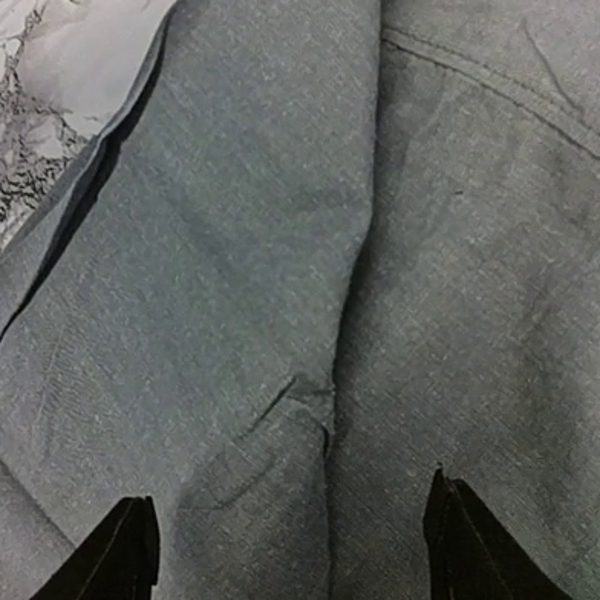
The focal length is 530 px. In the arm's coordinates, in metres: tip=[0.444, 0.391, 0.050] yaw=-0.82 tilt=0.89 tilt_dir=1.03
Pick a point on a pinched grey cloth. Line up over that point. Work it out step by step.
Pinched grey cloth: pixel (427, 202)
Going straight down, the gripper lands at: (309, 513)
Offset right in the picture: about 0.033 m
Offset up in the picture: about 0.077 m
Picture right, in the arm's axes = (cos(yaw), sin(yaw)) = (cos(-0.82), sin(-0.82)) = (0.682, -0.731)
Picture up, in the arm's axes = (-sin(yaw), cos(yaw)) = (0.731, 0.682)
Move = offset right * picture right + offset up * picture up = 0.033 * (0.682, -0.731) + 0.077 * (0.731, 0.682) = (0.079, 0.028) m
Goal = tip + move = (0.444, 0.391) + (0.079, 0.028) = (0.523, 0.419) m
Length of the move = sqrt(0.079^2 + 0.028^2) = 0.084 m
Lined up before the move (within 0.02 m)? 0.084 >= 0.02, so no
